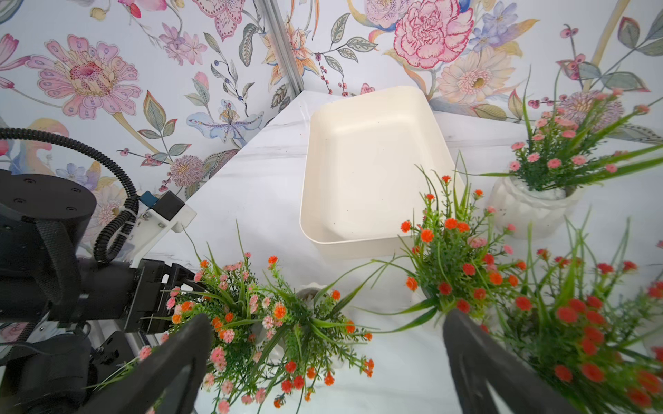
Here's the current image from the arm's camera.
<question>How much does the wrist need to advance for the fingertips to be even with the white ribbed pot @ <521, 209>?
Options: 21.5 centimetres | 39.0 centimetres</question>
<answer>21.5 centimetres</answer>
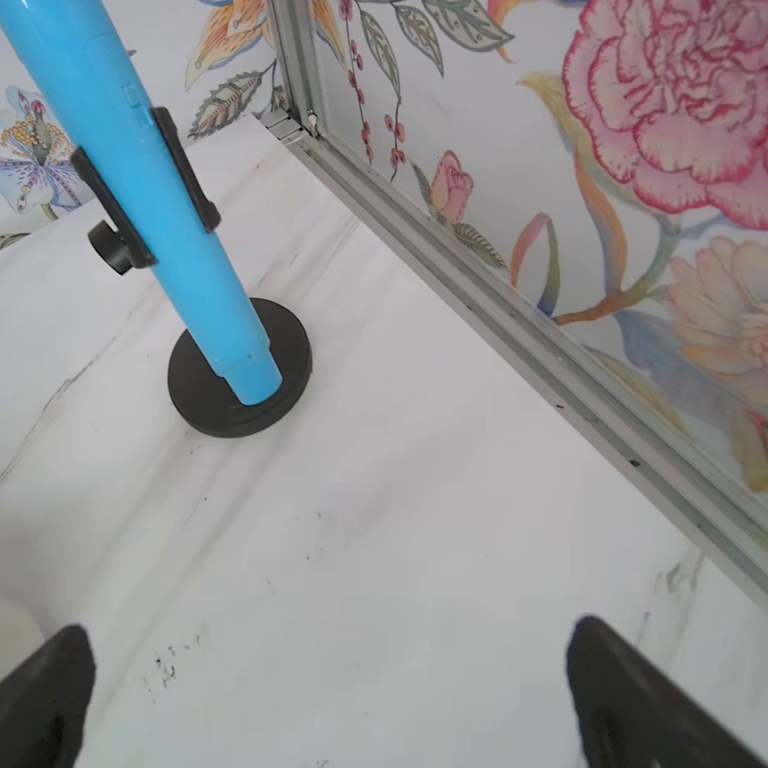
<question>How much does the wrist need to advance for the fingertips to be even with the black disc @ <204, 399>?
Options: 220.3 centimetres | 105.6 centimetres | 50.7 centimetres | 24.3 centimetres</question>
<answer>24.3 centimetres</answer>
